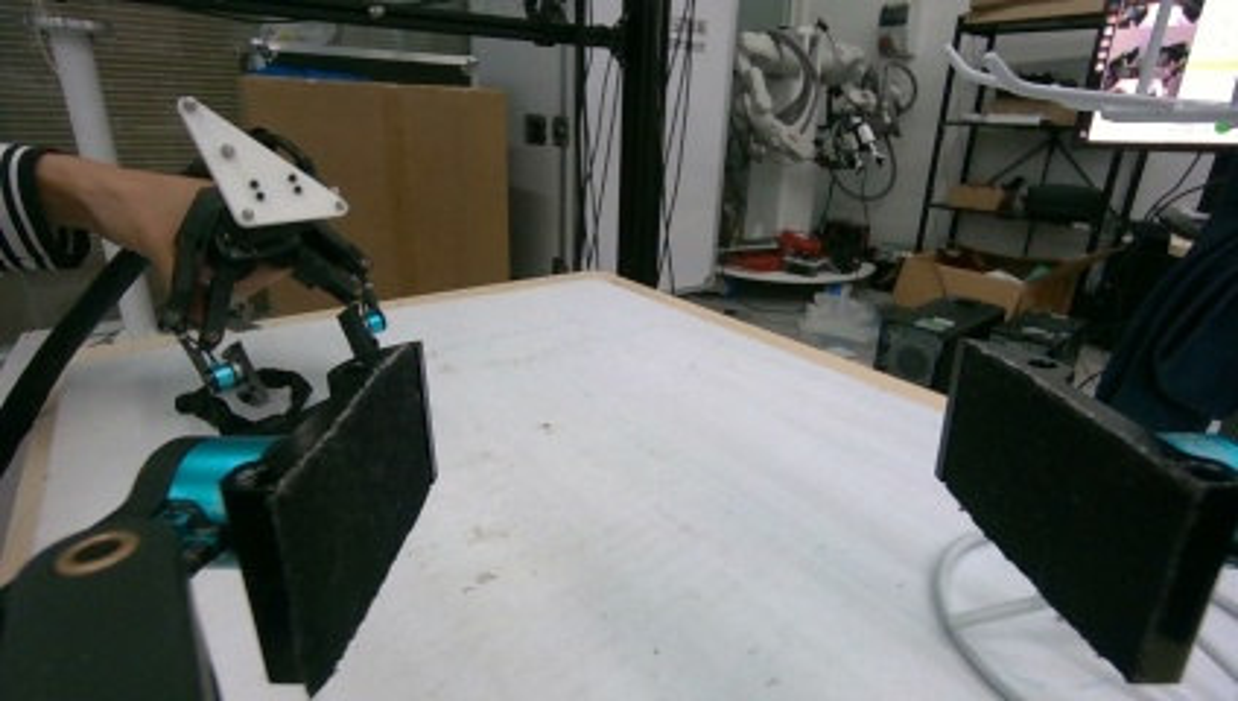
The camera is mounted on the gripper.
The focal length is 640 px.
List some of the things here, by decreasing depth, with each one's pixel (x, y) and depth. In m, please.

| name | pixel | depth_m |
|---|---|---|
| clear plastic bag | [845, 325] | 2.628 |
| open cardboard box | [1017, 284] | 2.186 |
| large brown cardboard box | [421, 173] | 1.941 |
| black computer case | [918, 346] | 1.564 |

